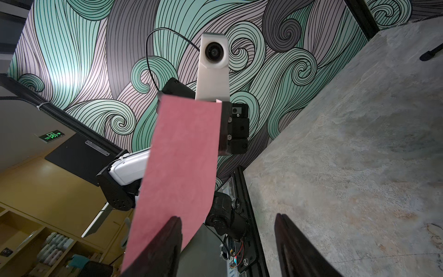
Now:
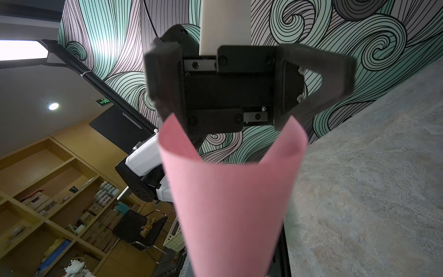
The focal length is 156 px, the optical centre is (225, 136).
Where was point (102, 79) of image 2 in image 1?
[63, 109]
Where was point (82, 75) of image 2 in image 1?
[39, 107]
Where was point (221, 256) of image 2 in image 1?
moved
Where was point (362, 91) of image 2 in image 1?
[297, 100]
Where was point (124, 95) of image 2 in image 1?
[88, 123]
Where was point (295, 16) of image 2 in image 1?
[241, 49]
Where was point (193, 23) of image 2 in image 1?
[158, 55]
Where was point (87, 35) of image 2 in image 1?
[45, 67]
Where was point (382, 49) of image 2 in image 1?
[303, 70]
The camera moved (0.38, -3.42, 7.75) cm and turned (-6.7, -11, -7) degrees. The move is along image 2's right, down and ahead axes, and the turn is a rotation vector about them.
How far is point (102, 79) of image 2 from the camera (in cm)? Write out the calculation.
Same point in image 1: (63, 109)
Lens distortion: small
With the camera's turn undone = (63, 109) rotated by (6.7, 11, 7) degrees = (116, 80)
Parallax in x = 116 - 102 = 14 px
Pixels from centre = 116 - 225 = -109 px
Depth = (focal length * move right - pixels from centre * move ahead) / parallax = (156 * 0.38 - (-109) * 7.75) / 14 = (59.28 - (-844.75)) / 14 = 904.03 / 14 = 64.6 cm
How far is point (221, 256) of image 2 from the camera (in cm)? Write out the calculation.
Same point in image 1: it moved, so can't triangulate
Depth ~ 5.0 cm
